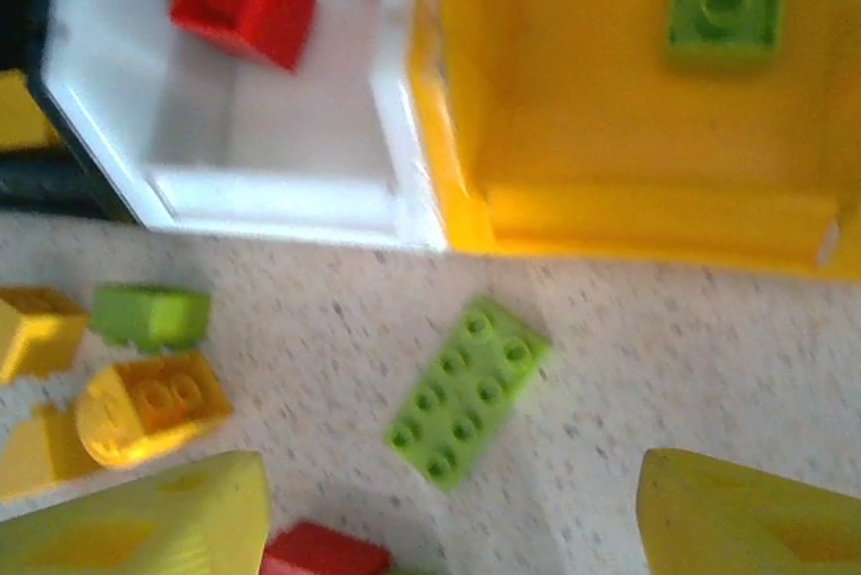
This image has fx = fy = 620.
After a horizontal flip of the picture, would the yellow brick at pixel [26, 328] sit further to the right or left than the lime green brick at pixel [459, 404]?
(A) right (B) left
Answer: (A) right
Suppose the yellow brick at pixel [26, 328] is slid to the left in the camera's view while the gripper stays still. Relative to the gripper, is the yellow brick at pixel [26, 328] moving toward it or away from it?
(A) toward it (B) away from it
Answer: (B) away from it
